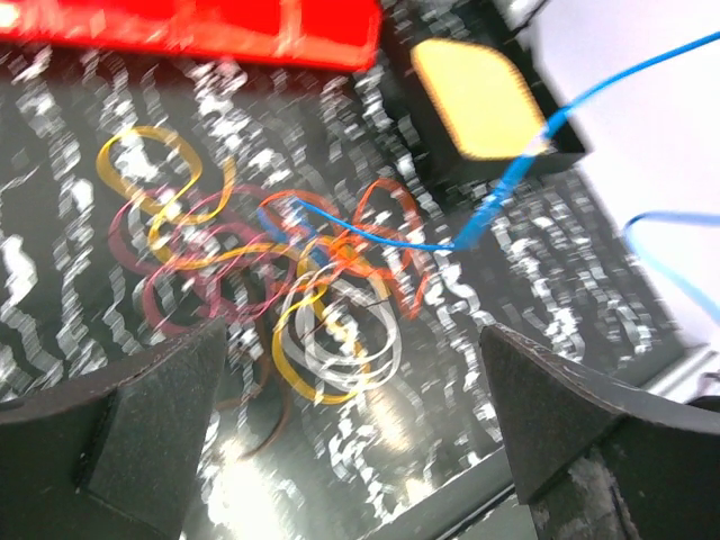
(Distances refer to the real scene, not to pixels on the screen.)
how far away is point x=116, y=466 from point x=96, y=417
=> About 1.3 centimetres.
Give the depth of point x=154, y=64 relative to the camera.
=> About 47.4 centimetres.
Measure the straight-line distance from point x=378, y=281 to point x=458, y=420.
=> About 16.8 centimetres.
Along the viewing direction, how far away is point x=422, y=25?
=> About 74.1 centimetres.
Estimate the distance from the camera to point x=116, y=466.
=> About 8.0 centimetres.
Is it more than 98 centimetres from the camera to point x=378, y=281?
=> No.
